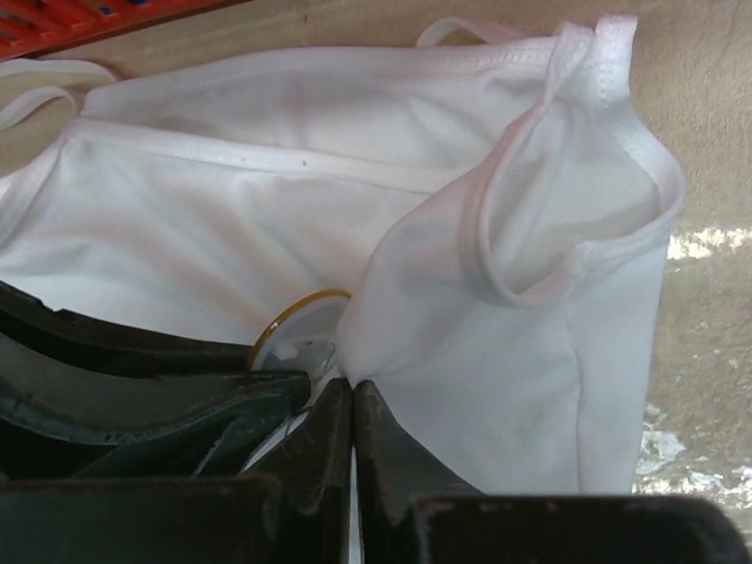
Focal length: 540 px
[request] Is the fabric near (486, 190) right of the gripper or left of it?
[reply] right
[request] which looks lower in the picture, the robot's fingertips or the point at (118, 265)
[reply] the robot's fingertips
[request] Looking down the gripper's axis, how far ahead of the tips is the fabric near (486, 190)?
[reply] 4.1cm
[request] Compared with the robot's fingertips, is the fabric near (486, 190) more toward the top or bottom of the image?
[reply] top
